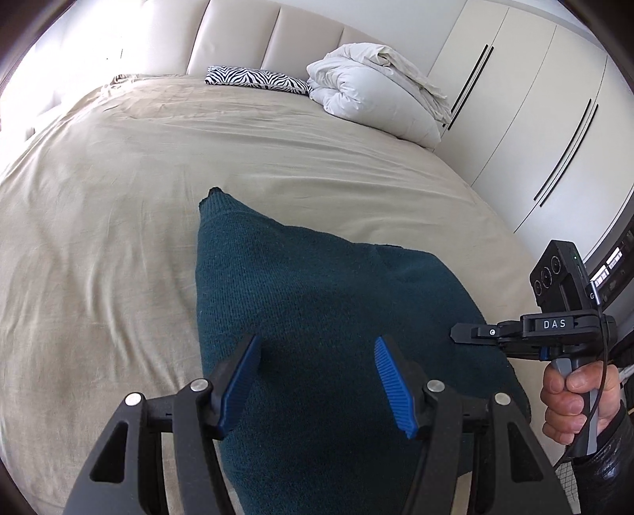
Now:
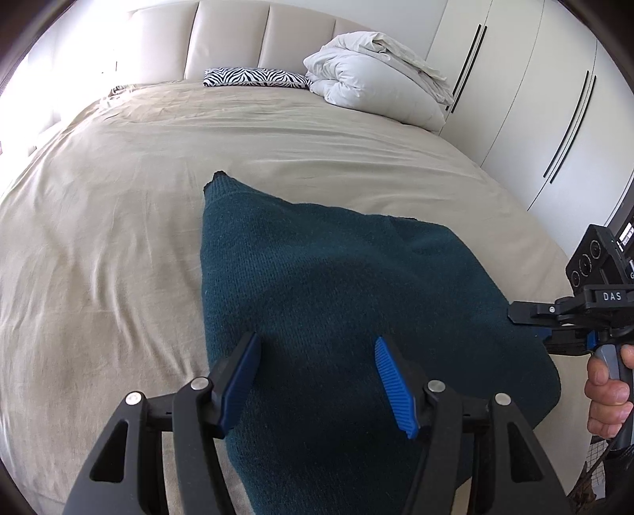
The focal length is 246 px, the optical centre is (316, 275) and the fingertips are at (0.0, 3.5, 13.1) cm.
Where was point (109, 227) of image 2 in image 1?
[105, 234]
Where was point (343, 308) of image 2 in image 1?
[332, 334]
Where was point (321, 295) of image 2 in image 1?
[312, 320]
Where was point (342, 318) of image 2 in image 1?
[331, 343]
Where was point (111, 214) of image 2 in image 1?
[107, 220]
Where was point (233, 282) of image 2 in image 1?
[227, 303]
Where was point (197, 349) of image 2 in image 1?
[191, 367]
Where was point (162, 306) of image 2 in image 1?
[157, 323]
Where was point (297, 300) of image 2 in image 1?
[290, 324]
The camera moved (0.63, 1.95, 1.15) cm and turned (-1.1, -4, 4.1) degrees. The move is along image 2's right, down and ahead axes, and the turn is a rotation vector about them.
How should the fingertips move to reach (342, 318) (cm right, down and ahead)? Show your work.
In image 1: (331, 343)
Lens distortion: too large to triangulate
Estimated depth ≈ 13.7 cm
Right of the camera = (x - centre x) × depth / focal length = (342 - 316) × 13.7 / 246 = 1.4 cm
Down from the camera = (y - centre y) × depth / focal length = (318 - 275) × 13.7 / 246 = 2.4 cm
Offset = (right, down, depth) - fingertips = (1.4, 2.4, 13.7) - (0.0, 3.5, 13.1) = (1.4, -1.1, 0.6) cm
Is that point where the fingertips would close? maybe
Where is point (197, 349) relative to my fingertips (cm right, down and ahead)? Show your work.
In image 1: (191, 367)
Lens distortion: too large to triangulate
Estimated depth ≈ 14.7 cm
Right of the camera ≈ -8.1 cm
Down from the camera ≈ 5.0 cm
Offset = (right, down, depth) - fingertips = (-8.1, 5.0, 14.7) - (0.0, 3.5, 13.1) = (-8.1, 1.5, 1.6) cm
Is that point where the fingertips would close? no
